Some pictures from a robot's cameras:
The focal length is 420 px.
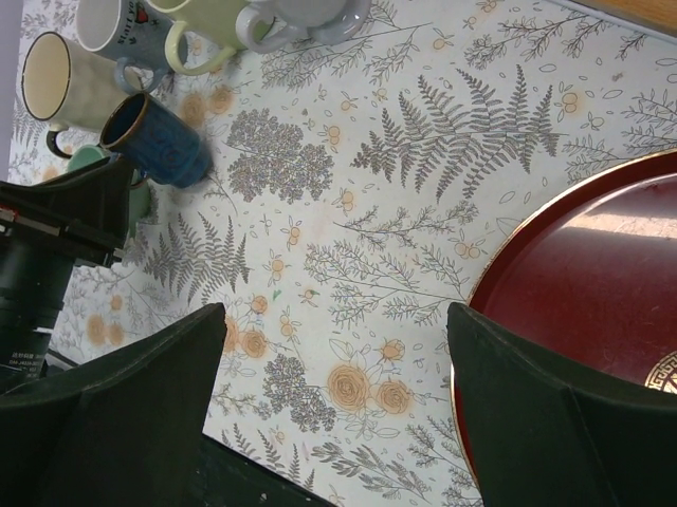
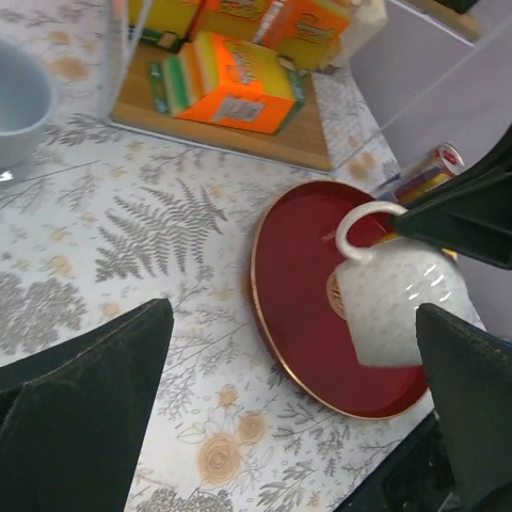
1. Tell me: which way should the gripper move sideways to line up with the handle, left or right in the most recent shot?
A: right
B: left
A
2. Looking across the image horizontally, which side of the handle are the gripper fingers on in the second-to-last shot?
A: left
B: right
B
